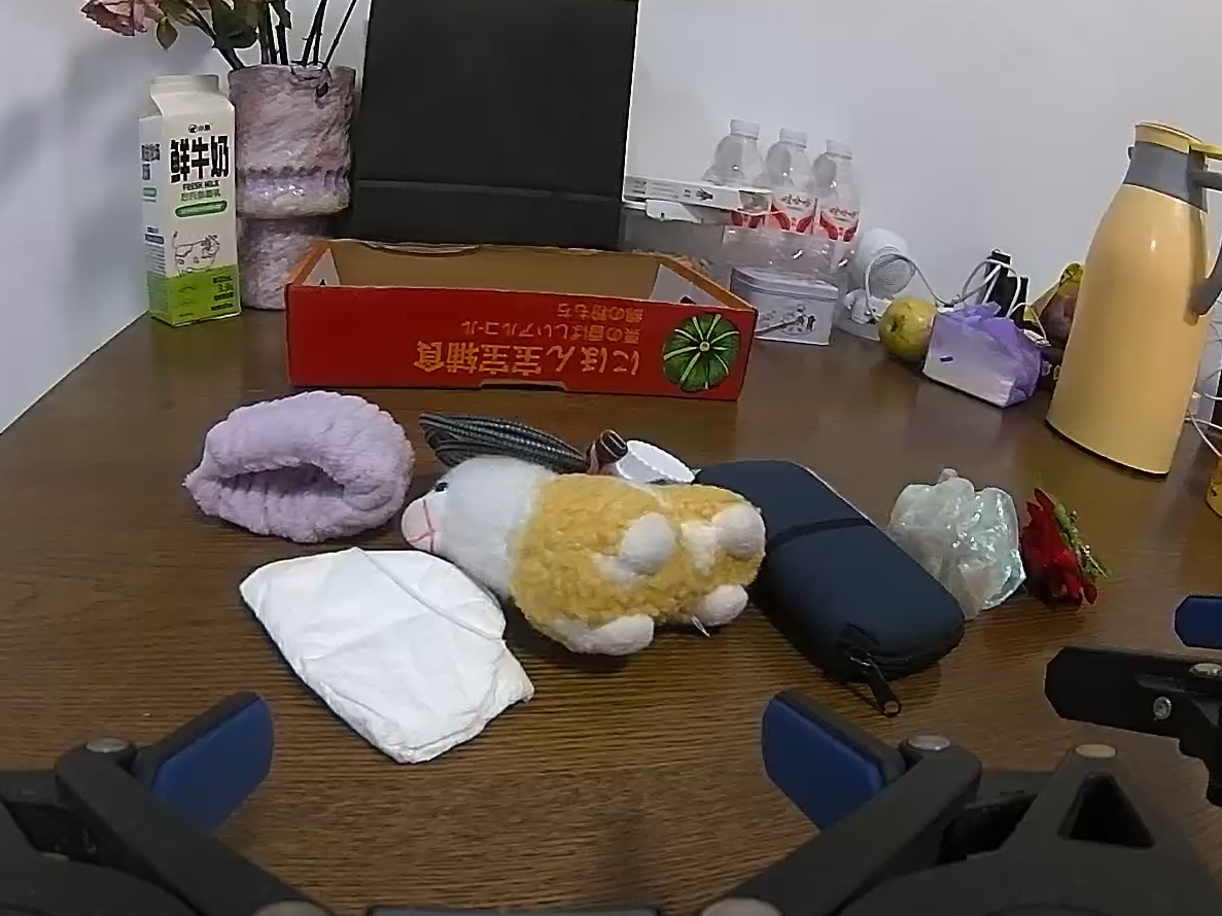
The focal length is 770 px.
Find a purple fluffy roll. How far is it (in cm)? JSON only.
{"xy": [302, 465], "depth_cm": 32.7}
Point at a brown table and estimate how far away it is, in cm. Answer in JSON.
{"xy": [6, 565], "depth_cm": 28.5}
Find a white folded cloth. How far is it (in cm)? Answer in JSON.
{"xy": [393, 646], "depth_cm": 25.1}
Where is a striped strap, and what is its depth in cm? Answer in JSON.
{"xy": [496, 437], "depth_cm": 30.3}
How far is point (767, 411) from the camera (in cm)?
53.5
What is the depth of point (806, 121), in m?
0.76
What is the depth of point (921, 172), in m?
0.80
